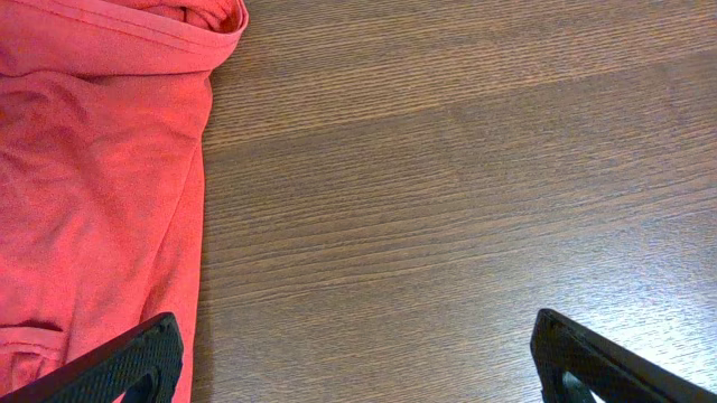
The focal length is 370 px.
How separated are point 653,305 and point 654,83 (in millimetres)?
151

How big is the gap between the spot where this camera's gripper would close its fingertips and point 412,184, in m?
0.15

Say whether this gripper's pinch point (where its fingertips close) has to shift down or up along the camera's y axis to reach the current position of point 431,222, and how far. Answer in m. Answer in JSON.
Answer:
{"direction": "up", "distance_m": 0.021}

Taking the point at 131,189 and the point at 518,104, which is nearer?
the point at 131,189

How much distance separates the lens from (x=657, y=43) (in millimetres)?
246

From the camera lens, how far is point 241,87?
23.7cm

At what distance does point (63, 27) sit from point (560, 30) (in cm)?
30.7

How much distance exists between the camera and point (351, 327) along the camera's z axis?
23.6 centimetres

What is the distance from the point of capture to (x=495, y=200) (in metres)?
0.24

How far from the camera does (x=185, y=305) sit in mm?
220

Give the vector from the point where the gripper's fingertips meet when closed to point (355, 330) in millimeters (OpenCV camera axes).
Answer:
(-1, 50, 141)

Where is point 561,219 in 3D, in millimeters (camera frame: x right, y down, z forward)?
(135, 12, 242)

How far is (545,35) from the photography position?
24.4cm

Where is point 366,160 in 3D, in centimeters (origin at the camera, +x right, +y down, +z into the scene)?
(0.5, -2.7, 23.8)

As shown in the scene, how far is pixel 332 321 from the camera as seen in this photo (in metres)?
0.24

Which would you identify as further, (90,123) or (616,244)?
(616,244)

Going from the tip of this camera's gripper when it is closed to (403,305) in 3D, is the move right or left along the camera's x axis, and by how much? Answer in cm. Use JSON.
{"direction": "right", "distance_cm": 3.0}

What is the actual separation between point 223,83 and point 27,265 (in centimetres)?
15.6

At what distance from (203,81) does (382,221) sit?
0.14 m

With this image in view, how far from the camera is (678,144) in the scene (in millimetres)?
245

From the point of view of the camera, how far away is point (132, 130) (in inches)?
8.55

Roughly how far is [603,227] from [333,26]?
0.738 ft

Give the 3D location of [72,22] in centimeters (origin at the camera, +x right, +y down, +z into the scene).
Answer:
(-16.2, -10.2, 20.4)

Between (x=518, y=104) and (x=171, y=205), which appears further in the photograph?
(x=518, y=104)

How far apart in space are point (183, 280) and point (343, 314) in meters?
0.10
